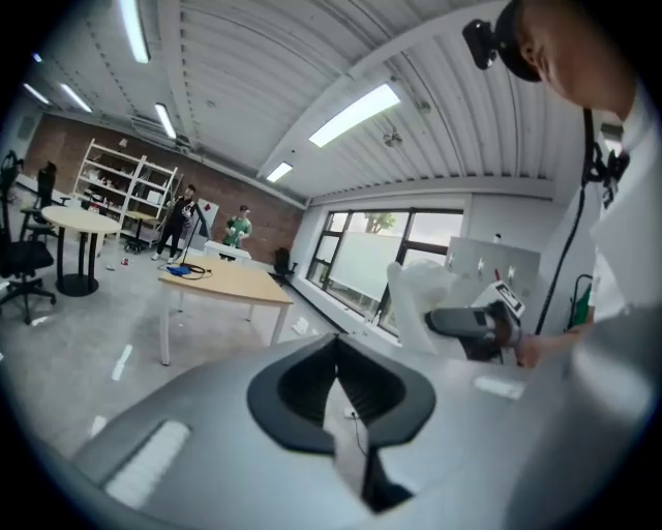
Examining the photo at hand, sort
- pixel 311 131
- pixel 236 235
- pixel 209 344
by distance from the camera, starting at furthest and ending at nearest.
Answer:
pixel 236 235 → pixel 311 131 → pixel 209 344

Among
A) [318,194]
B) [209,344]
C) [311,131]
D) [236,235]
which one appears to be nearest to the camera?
[209,344]

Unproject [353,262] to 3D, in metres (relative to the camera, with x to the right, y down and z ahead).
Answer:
(0.390, 0.020, 2.869)

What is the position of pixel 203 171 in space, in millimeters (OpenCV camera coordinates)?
(-2885, -2019, 2638)

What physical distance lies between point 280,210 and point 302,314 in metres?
2.80

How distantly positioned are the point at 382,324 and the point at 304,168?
2.86 meters

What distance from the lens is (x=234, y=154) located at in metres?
2.52

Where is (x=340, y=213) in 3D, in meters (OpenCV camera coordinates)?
(0.201, -1.100, 3.527)

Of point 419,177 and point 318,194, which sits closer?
point 419,177

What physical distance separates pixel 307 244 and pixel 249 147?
2354 mm

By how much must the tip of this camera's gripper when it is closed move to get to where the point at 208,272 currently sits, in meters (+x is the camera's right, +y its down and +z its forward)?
(-0.908, 0.030, 0.859)

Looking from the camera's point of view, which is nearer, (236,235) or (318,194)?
(236,235)

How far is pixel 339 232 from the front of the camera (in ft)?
10.95

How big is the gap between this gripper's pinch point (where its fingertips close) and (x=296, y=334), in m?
1.89

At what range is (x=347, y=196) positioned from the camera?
2.90 m

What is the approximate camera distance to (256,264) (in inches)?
150.69

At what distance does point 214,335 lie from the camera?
1.15 meters

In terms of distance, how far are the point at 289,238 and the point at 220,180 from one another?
2246mm

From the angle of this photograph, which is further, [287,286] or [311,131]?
[287,286]

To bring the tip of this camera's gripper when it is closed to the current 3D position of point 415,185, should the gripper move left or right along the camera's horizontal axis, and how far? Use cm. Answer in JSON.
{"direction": "right", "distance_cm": 109.5}

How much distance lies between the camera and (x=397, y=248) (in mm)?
2255

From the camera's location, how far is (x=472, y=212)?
1.31 meters

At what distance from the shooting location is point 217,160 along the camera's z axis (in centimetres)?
258.7

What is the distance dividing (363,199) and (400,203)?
724 mm

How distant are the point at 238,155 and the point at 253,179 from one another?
2.193ft

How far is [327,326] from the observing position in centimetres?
231.1

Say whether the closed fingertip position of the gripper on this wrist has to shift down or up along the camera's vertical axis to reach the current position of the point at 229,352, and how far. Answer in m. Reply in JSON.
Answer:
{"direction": "down", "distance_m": 0.699}
